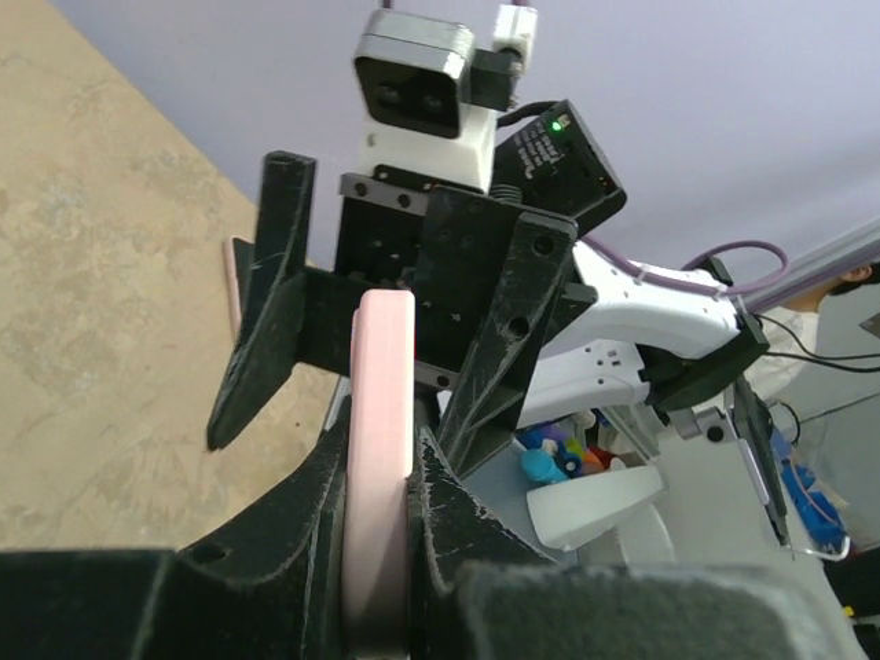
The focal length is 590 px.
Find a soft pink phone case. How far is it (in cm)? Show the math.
Position in the image: (374, 556)
Edges: (347, 472), (410, 474)
Apparent span = √((410 − 347)² + (474 − 472)²) = 63 px
True span ≈ 1.1 cm
Depth = focal length × true span / apparent span = 590 × 1.1 / 63 = 10.3 cm
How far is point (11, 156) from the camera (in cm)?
52.0
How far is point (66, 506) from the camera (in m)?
0.417
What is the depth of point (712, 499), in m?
2.586
